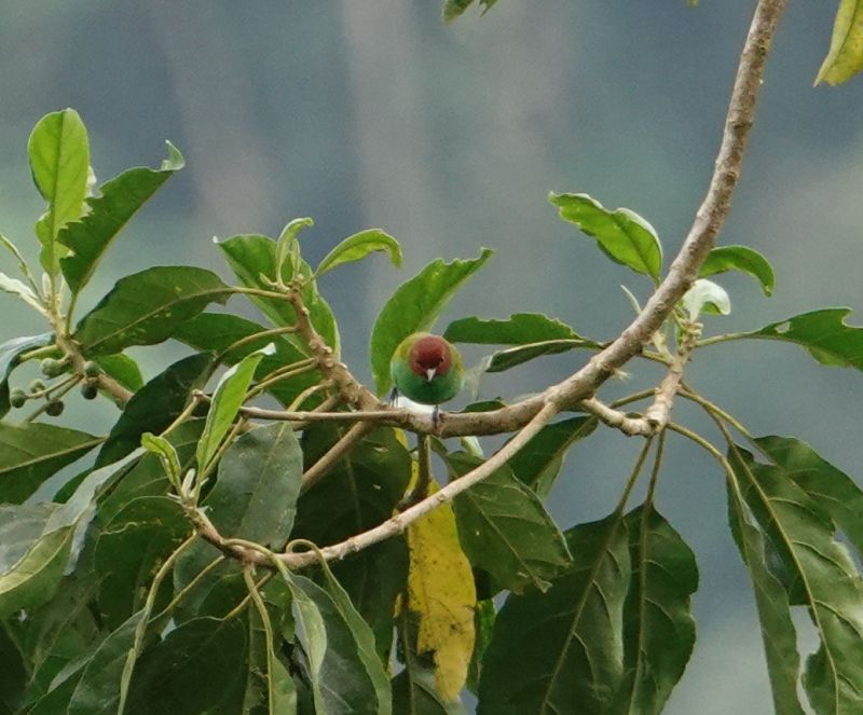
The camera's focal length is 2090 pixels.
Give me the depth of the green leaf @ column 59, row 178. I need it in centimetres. 134.3 centimetres.
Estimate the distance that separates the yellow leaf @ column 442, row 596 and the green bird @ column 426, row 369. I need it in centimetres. 13.8 centimetres.
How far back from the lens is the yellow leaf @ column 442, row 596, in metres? 1.263 metres.
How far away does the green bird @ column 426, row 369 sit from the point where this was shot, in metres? 1.254 metres.
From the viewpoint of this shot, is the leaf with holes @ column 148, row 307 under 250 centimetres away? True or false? True.
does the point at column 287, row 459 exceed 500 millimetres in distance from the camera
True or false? True.
